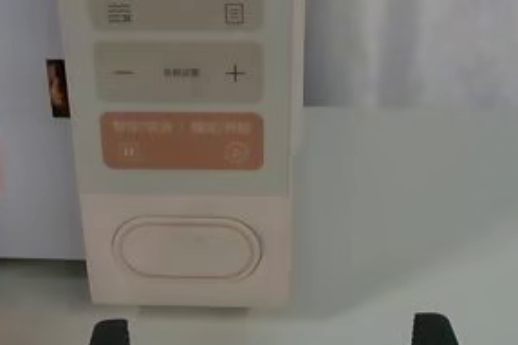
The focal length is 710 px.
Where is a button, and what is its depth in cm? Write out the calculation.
Position in the image: (215, 250)
Edge pixels: (114, 248), (260, 248)
Size in the image = 260 − 114 = 146 px
Real size ≈ 5.7 cm
Distance = focal length × real size / size in the image = 710 × 5.7 / 146 = 27.7 cm
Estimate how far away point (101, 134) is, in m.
0.258
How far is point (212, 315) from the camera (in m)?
0.302
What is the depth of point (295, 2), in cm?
23.7
